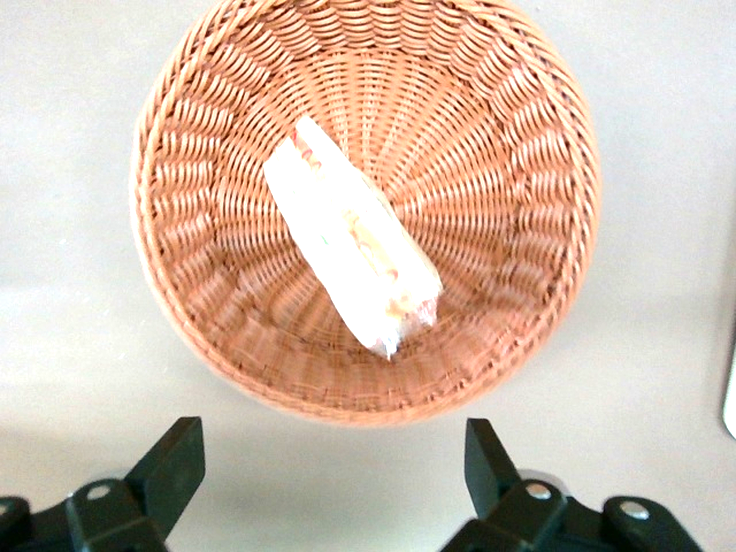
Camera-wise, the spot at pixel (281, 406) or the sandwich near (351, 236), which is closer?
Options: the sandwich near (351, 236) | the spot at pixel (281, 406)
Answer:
the sandwich near (351, 236)
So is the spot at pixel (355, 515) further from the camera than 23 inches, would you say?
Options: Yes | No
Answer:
No
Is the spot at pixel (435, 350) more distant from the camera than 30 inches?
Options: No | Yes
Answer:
No
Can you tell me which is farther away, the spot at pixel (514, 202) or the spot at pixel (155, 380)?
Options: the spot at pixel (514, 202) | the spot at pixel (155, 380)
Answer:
the spot at pixel (155, 380)
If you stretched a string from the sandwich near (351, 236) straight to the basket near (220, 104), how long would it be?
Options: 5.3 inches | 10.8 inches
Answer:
5.3 inches
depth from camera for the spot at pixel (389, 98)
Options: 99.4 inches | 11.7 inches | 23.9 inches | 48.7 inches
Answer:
11.7 inches
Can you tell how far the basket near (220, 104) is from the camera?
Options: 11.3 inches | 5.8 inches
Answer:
11.3 inches
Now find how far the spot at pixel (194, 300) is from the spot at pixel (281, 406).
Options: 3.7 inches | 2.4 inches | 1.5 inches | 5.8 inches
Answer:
3.7 inches
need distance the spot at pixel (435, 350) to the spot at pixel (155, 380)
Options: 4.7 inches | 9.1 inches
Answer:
9.1 inches
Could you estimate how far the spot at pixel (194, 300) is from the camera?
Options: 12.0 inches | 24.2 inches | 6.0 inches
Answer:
12.0 inches
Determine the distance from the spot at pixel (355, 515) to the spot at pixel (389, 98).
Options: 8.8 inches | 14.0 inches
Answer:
14.0 inches
